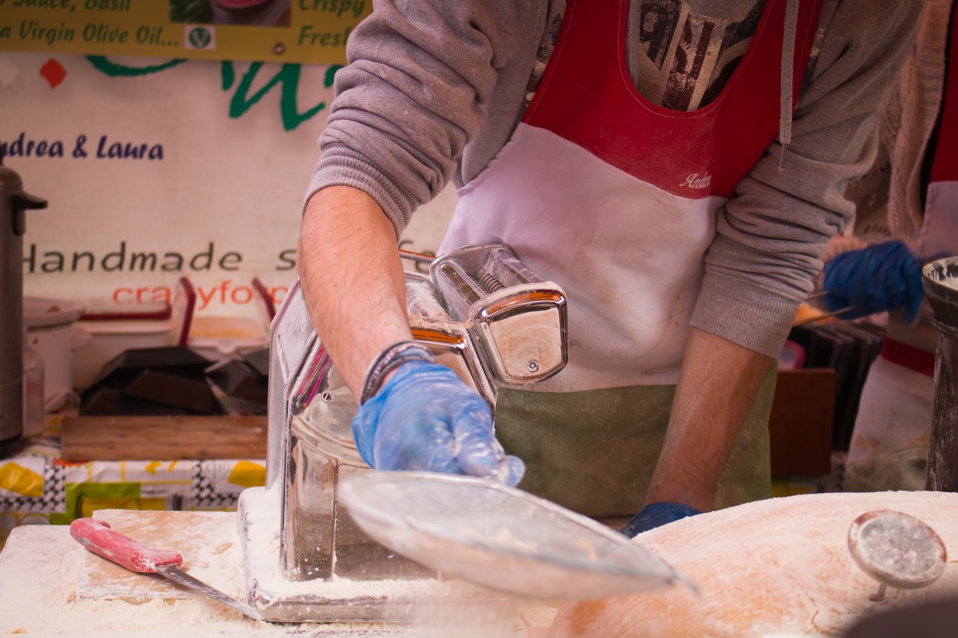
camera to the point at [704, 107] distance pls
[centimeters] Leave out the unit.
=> 148.5
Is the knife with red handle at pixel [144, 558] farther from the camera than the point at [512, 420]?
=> No.
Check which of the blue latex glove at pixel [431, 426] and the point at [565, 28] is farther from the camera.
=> point at [565, 28]
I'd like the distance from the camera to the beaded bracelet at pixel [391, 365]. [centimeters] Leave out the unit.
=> 110.2
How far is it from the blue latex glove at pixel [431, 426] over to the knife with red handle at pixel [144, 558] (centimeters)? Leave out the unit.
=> 43.5
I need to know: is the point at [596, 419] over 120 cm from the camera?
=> Yes.
